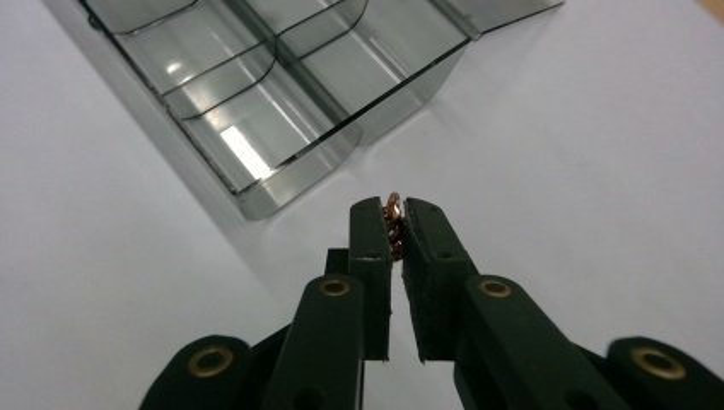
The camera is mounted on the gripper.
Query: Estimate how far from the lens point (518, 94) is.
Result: 8.4 in.
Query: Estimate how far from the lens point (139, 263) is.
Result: 5.9 in.
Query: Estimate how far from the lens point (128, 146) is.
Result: 6.5 in.
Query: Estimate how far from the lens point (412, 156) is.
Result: 7.4 in.
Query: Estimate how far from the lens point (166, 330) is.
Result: 5.7 in.
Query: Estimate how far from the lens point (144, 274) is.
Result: 5.9 in.
